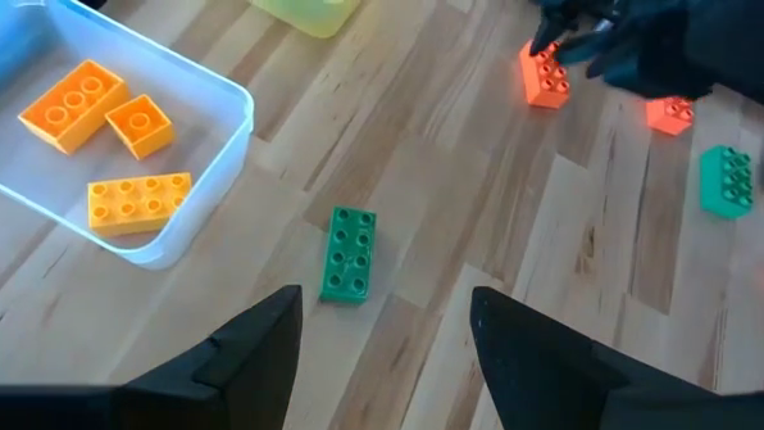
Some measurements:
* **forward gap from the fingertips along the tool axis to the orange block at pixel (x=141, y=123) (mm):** 206
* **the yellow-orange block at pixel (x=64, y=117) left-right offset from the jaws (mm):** 209 to the left
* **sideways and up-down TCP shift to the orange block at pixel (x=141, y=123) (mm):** 164 to the left and 29 up
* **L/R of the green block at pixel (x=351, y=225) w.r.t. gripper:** left
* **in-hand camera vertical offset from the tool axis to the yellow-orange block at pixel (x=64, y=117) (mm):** 35 up
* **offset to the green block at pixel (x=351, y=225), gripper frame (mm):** 14 to the left, 39 down and 182 forward
